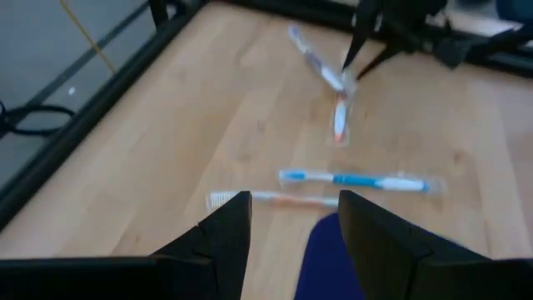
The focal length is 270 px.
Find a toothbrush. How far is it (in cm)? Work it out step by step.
Pixel: (381, 182)
Edges: (279, 175), (431, 186)
Span in pixels = √((431 − 279)² + (186 − 175)²) = 152 px
Actual span ≈ 18.6 cm
Depth = focal length × actual span / span in pixels = 270 × 18.6 / 152 = 33.0 cm
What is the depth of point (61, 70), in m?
1.583
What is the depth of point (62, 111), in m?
1.215
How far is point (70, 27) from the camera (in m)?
1.816
